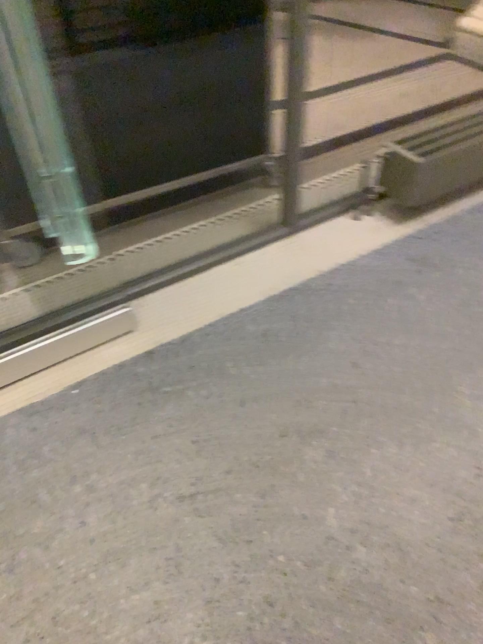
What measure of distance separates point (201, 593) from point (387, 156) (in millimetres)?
2085

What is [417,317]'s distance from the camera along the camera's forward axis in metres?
1.87

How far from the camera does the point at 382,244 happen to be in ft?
7.15

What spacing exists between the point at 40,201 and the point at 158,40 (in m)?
0.75

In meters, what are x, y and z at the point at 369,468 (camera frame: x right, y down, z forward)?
(0.35, 0.42, 1.46)

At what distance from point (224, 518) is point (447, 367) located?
856 millimetres

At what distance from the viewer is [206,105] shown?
6.86 ft

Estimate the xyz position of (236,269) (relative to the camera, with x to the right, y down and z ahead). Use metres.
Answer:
(-0.02, -0.18, 2.10)

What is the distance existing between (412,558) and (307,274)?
1085 millimetres

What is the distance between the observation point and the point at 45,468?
4.89 ft

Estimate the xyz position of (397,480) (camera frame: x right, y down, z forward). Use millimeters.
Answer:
(422, 444, 1430)

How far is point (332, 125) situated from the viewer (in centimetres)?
299

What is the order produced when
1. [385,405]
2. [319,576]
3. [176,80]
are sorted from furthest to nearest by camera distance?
[176,80] > [385,405] > [319,576]

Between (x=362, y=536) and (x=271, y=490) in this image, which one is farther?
(x=271, y=490)

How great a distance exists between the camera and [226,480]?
4.76 feet

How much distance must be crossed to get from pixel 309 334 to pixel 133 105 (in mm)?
1065

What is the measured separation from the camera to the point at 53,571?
1295 millimetres

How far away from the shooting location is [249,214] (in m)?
2.40

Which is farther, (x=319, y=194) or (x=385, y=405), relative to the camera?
(x=319, y=194)

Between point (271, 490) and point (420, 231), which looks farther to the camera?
point (420, 231)

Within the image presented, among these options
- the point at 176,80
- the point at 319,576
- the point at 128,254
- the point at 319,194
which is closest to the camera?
the point at 319,576

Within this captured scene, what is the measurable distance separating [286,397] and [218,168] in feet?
3.72

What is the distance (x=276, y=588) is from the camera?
1247 mm
